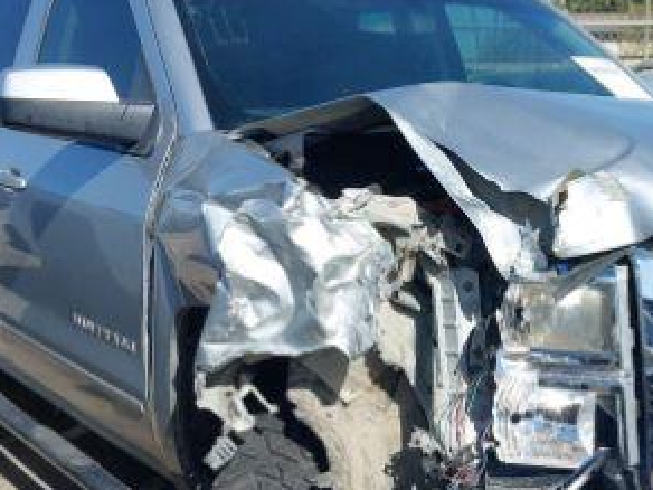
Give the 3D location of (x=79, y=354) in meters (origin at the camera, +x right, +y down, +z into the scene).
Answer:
(-0.75, 0.34, 3.58)

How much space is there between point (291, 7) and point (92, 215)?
880 millimetres

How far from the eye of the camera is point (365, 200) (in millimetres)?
2398

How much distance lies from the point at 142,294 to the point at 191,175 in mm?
376

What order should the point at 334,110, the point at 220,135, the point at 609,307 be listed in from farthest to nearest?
1. the point at 220,135
2. the point at 334,110
3. the point at 609,307

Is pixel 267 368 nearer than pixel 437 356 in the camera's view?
No

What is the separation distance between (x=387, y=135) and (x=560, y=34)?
1.71 metres

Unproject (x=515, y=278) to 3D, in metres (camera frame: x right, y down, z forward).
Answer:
(0.35, 0.06, 2.13)

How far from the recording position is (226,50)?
11.1 feet

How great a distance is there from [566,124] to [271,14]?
4.55ft

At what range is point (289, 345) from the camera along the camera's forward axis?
7.47 ft

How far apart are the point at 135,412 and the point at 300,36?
1209 millimetres

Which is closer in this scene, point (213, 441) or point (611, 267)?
point (611, 267)

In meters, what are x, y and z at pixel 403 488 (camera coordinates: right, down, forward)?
(0.16, 0.51, 2.39)

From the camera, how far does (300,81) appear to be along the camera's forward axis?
11.1 feet

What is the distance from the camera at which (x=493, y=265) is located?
2206 mm

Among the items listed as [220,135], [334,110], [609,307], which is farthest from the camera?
[220,135]

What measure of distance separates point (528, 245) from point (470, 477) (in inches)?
18.4

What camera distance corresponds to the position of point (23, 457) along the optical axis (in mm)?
5184

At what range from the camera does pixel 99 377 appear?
11.3ft

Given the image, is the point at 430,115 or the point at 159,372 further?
the point at 159,372

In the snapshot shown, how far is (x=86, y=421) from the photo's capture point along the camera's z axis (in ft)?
12.5

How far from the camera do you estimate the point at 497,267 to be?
6.97 ft
